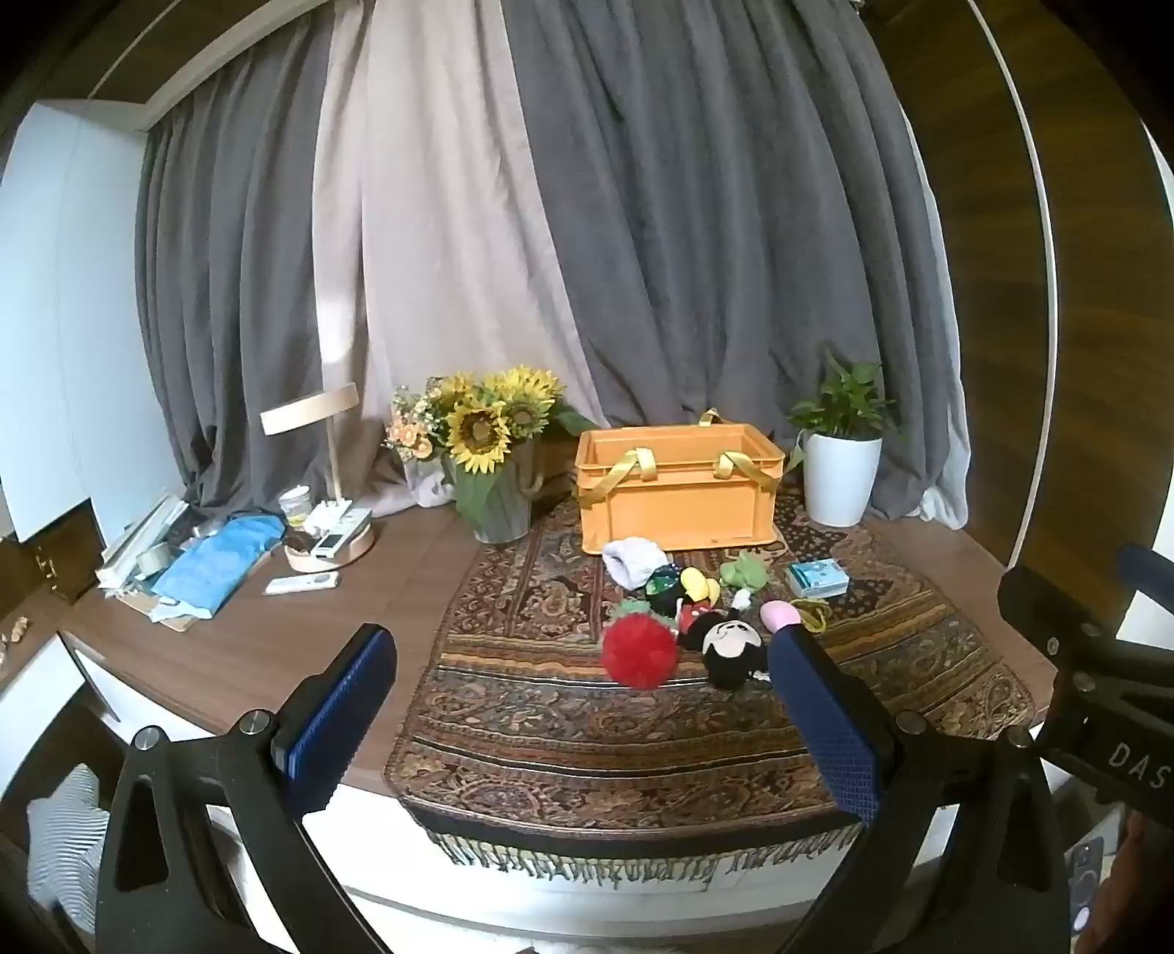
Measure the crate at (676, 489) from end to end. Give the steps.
Real size ~ 29.6 cm
Opposite edges: (574, 493), (782, 477)
Apparent size = sqrt((782 - 574)**2 + (493 - 477)**2) = 209 px
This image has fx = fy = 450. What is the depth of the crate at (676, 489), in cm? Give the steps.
Distance from the camera = focal length * real size / apparent size = 450 * 29.6 / 209 = 63.7 cm
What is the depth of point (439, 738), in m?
0.369
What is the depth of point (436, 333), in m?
0.730
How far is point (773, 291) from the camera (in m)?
0.717
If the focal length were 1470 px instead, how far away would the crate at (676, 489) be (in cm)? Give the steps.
Distance from the camera = focal length * real size / apparent size = 1470 * 29.6 / 209 = 208.2 cm
